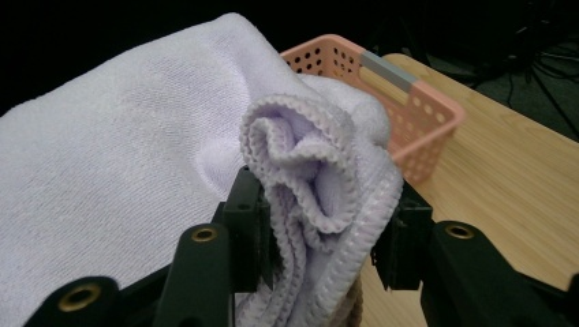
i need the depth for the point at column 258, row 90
14.6 cm, roughly.
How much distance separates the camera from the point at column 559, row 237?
25.5 cm.
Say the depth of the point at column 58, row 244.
About 11.6 cm.
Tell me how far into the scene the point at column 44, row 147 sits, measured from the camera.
13.4 cm or so.
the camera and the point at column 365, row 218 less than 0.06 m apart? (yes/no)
No
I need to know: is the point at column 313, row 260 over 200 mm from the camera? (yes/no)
No
